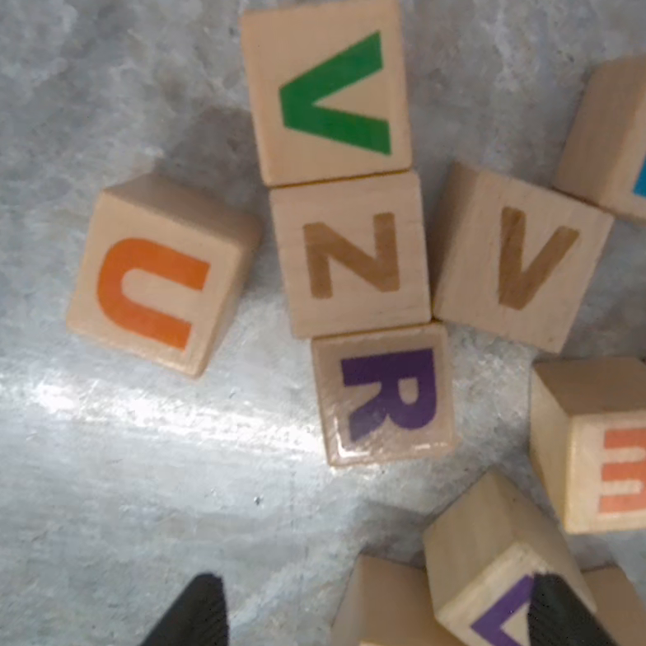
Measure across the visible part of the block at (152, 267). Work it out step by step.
Actual size ≈ 3.1 cm
Edge pixels: (87, 243), (237, 299)
Size in pixels = sqrt((237 - 87)^2 + (299 - 243)^2) = 160 px
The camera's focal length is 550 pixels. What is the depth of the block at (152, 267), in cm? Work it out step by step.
Distance = focal length * actual size / size in pixels = 550 * 3.1 / 160 = 10.7 cm
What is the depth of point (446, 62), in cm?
13.1
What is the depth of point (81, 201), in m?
0.14
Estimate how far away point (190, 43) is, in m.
0.13
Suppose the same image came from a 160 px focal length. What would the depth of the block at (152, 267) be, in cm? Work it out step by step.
Distance = focal length * actual size / size in pixels = 160 * 3.1 / 160 = 3.1 cm
